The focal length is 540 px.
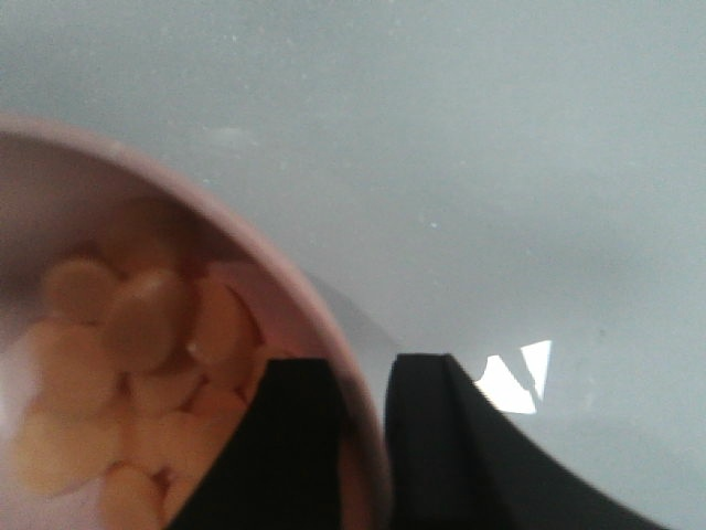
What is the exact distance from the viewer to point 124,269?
13.5 centimetres

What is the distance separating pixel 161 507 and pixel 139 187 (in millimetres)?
84

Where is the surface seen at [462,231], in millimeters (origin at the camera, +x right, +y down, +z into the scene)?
(30, -5, 142)

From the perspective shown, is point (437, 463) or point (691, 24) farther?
point (691, 24)

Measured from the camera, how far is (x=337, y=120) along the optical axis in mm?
139

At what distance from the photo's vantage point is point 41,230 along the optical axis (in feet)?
0.417

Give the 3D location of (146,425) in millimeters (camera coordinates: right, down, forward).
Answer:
(-55, 47, 149)

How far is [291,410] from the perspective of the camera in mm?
92

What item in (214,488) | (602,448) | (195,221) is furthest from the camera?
(602,448)

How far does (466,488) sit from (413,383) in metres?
0.024

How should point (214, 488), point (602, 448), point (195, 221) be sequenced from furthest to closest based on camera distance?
point (602, 448), point (195, 221), point (214, 488)

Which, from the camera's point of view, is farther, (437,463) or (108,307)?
(108,307)

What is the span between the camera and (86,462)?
14.7 centimetres

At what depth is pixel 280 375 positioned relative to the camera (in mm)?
101

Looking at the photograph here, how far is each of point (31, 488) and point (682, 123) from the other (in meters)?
0.191

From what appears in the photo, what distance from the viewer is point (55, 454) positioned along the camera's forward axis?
14.6cm

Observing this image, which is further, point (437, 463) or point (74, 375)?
point (74, 375)

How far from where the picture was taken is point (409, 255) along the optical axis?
14.4 centimetres

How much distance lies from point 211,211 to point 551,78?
8.9 centimetres

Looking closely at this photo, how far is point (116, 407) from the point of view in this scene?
147mm

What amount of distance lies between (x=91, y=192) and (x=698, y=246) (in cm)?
14.6

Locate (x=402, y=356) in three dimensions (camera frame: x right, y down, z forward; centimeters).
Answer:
(1.0, 2.1, 10.8)

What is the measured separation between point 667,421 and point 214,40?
6.16 inches
